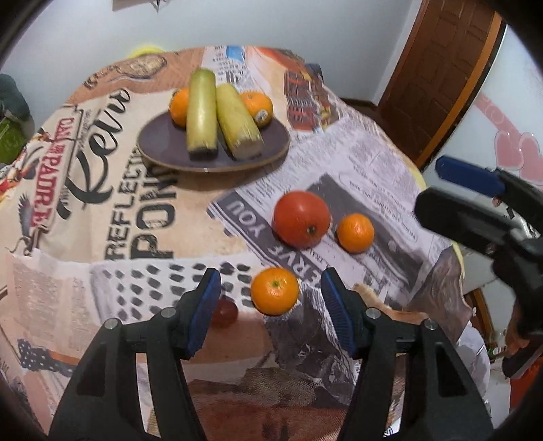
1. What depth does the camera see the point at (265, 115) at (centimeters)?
25.2cm
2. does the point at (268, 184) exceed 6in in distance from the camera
Yep
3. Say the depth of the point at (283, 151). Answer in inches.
8.8in
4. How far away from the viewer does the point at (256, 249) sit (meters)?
0.175m
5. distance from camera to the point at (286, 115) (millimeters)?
307mm
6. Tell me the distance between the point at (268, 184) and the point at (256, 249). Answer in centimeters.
7.6cm
